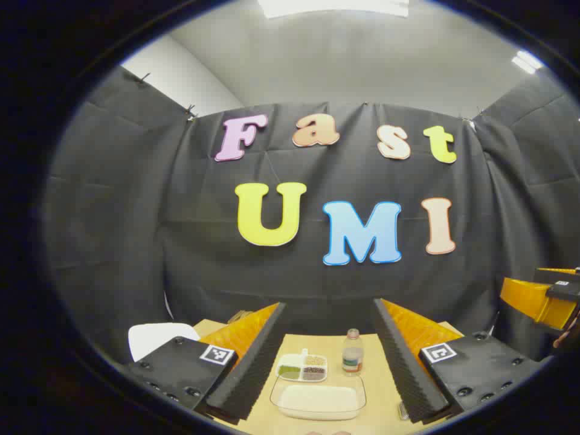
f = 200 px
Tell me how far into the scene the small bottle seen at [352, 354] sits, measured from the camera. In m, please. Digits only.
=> 0.386
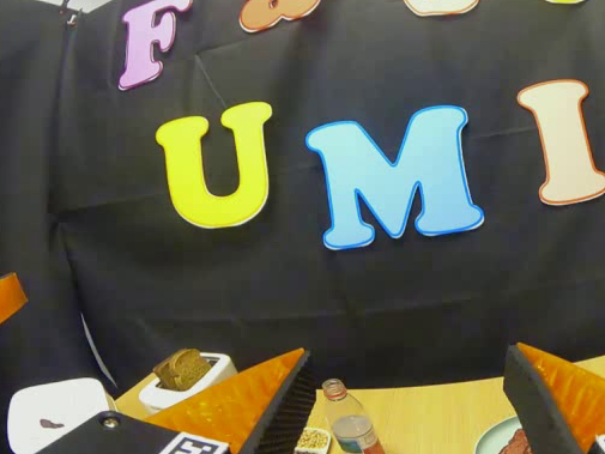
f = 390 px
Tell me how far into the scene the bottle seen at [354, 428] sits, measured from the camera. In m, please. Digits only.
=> 0.478
